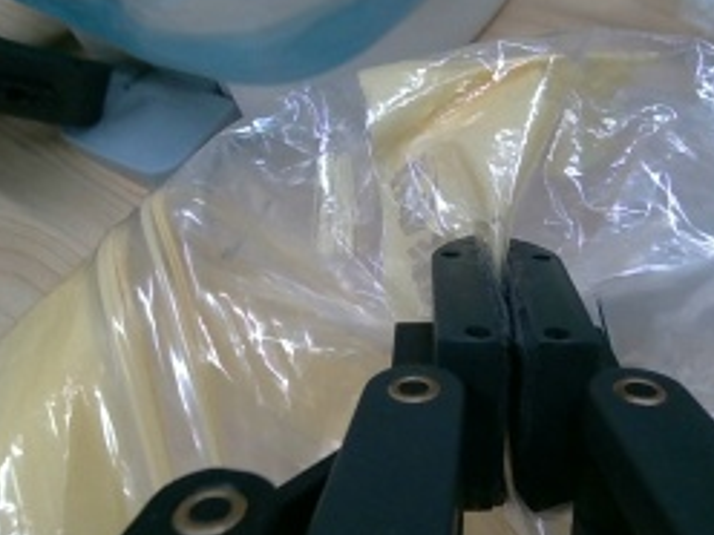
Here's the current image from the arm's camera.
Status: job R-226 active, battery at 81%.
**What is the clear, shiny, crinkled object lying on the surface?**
A plastic bag

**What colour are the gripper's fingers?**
Black

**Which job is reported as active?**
R-226

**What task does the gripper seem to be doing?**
Gripping a plastic bag

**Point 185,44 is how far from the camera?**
188 mm.

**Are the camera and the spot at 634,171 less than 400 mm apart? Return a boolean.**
True

